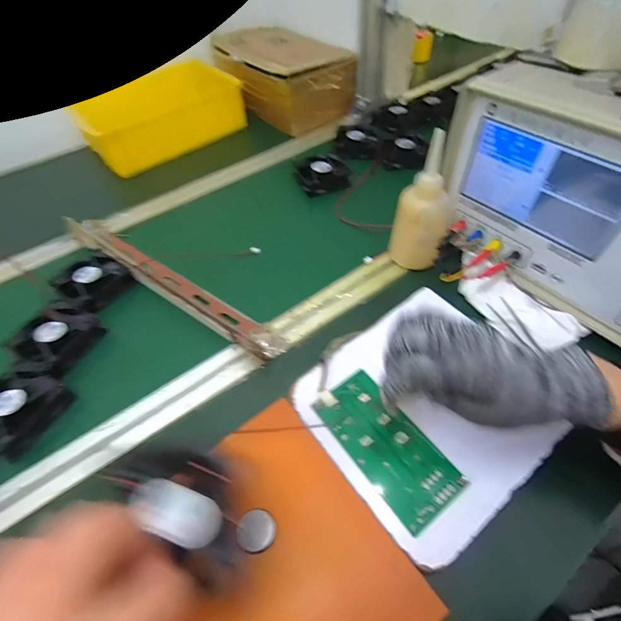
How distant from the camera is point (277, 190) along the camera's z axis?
60.0cm

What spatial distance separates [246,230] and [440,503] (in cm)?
45.3

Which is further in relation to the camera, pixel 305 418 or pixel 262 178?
pixel 262 178

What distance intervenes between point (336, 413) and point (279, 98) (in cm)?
59.6

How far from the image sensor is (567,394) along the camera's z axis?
9.38 inches

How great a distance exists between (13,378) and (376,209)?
1.644 ft

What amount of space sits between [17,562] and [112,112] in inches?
27.05

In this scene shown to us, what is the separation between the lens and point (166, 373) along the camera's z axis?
51.0 cm

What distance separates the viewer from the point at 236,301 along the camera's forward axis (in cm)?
57.5

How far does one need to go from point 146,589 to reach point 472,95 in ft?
1.497

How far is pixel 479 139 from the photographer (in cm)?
38.3

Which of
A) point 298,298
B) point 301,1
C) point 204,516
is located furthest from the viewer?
point 301,1

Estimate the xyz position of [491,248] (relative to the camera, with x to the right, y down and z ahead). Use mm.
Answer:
(212, -73, 423)

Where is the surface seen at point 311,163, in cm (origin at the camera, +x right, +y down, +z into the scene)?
(0.2, -25.1, 61.3)

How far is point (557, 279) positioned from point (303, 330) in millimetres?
283

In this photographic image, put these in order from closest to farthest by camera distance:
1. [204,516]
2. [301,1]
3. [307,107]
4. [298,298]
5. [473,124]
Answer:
[204,516] → [473,124] → [298,298] → [307,107] → [301,1]

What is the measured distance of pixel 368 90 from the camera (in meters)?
0.704

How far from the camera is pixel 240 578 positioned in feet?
0.651

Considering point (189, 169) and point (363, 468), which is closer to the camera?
point (363, 468)

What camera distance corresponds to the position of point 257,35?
0.797m

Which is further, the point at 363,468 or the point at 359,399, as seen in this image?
the point at 359,399

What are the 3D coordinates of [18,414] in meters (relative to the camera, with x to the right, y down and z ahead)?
(-0.293, 0.104, 0.362)

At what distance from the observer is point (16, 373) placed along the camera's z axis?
385 millimetres
